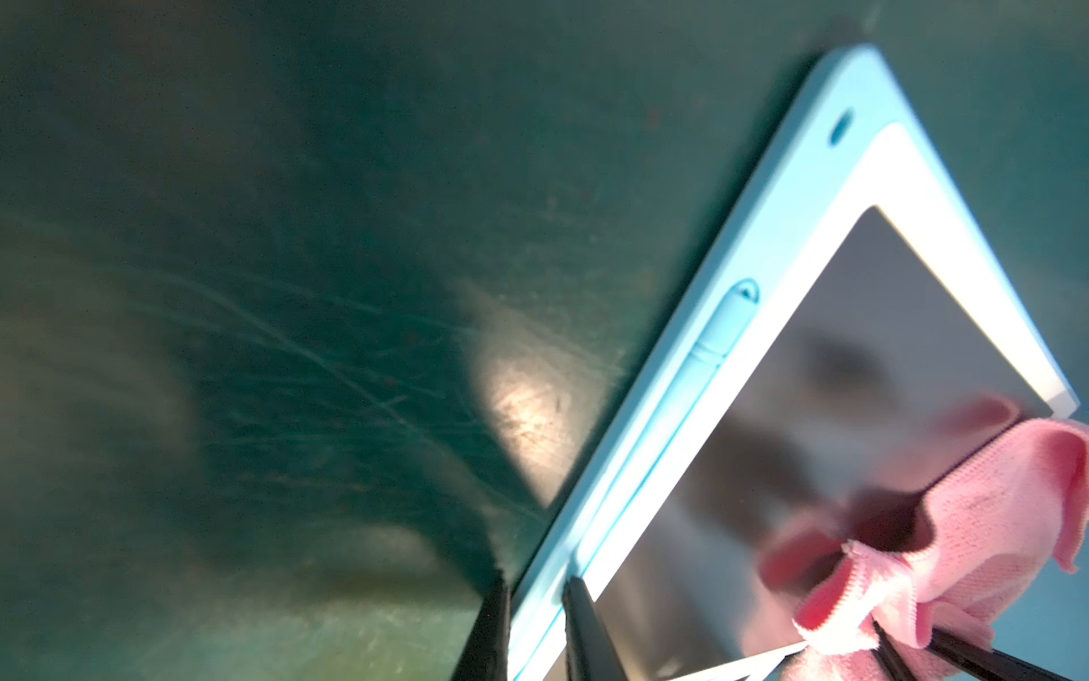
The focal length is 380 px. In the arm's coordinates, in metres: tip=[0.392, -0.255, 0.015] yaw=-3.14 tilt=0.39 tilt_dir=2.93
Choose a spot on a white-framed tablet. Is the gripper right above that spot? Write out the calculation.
White-framed tablet: pixel (848, 164)
Spot straight below the gripper: (540, 558)
Gap right in the picture ≈ 0.053 m
Gap up in the picture ≈ 0.083 m
Picture right, in the arm's axes = (cos(yaw), sin(yaw)) = (cos(-3.14), sin(-3.14)) = (-1.000, -0.002)
Picture up, in the arm's axes = (-sin(yaw), cos(yaw)) = (0.002, -1.000)
Move = gap right * picture right + gap up * picture up = 0.053 * (-1.000, -0.002) + 0.083 * (0.002, -1.000) = (-0.053, -0.083) m
Target = tip + move = (0.392, -0.255) + (-0.053, -0.083) = (0.339, -0.338) m
Length of the move = sqrt((-0.053)^2 + (-0.083)^2) = 0.098 m
Lined up (within 0.02 m)? 0.098 >= 0.02, so no
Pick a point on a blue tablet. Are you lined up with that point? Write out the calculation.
Blue tablet: pixel (848, 320)
Spot straight below the gripper: (540, 558)
Gap right in the picture ≈ 0.071 m
Gap up in the picture ≈ 0.052 m
Picture right, in the arm's axes = (cos(yaw), sin(yaw)) = (cos(-3.14), sin(-3.14)) = (-1.000, -0.002)
Picture up, in the arm's axes = (-sin(yaw), cos(yaw)) = (0.002, -1.000)
Move = gap right * picture right + gap up * picture up = 0.071 * (-1.000, -0.002) + 0.052 * (0.002, -1.000) = (-0.071, -0.052) m
Target = tip + move = (0.392, -0.255) + (-0.071, -0.052) = (0.321, -0.307) m
Length of the move = sqrt((-0.071)^2 + (-0.052)^2) = 0.088 m
Lined up (within 0.02 m)? 0.088 >= 0.02, so no
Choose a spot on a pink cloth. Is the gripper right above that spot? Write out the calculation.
Pink cloth: pixel (962, 563)
Spot straight below the gripper: (540, 558)
Gap right in the picture ≈ 0.222 m
Gap up in the picture ≈ -0.100 m
Picture right, in the arm's axes = (cos(yaw), sin(yaw)) = (cos(-3.14), sin(-3.14)) = (-1.000, -0.002)
Picture up, in the arm's axes = (-sin(yaw), cos(yaw)) = (0.002, -1.000)
Move = gap right * picture right + gap up * picture up = 0.222 * (-1.000, -0.002) + (-0.100) * (0.002, -1.000) = (-0.222, 0.100) m
Target = tip + move = (0.392, -0.255) + (-0.222, 0.100) = (0.170, -0.155) m
Length of the move = sqrt((-0.222)^2 + 0.100^2) = 0.243 m
Lined up (within 0.02 m)? 0.243 >= 0.02, so no
